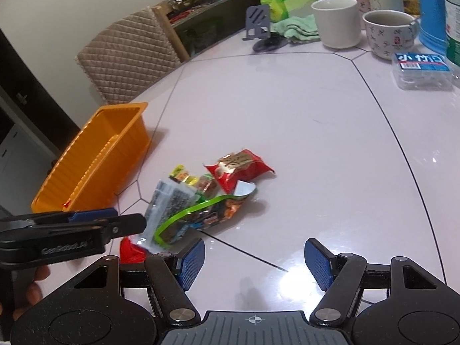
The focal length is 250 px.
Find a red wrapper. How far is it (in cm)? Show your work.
Pixel: (243, 165)
Opposite edges: (216, 179), (261, 158)
Size in the image = √((261 − 216)² + (179 − 158)²) = 50 px
Real size ≈ 5.2 cm
Distance = focal length × real size / size in the image = 250 × 5.2 / 50 = 26.0 cm
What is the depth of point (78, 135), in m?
0.43
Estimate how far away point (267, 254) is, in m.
0.23
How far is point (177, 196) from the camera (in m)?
0.26
